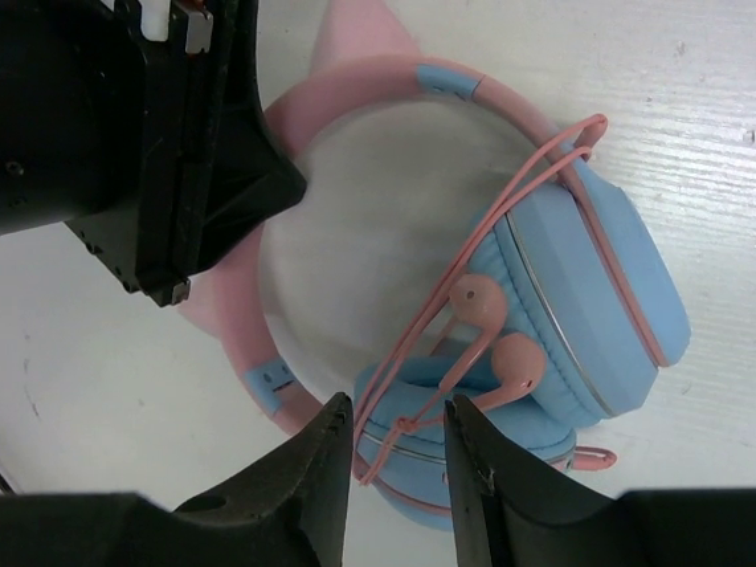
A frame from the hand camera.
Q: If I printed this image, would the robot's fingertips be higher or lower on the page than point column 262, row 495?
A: higher
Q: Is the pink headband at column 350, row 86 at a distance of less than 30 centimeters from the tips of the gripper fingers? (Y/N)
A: Y
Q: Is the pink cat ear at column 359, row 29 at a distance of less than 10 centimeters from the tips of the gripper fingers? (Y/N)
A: N
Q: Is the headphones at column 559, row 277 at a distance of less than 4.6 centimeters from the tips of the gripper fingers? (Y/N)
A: N
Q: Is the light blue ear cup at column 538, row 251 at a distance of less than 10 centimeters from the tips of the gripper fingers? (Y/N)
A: Y
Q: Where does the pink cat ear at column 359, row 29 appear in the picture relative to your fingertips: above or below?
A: above
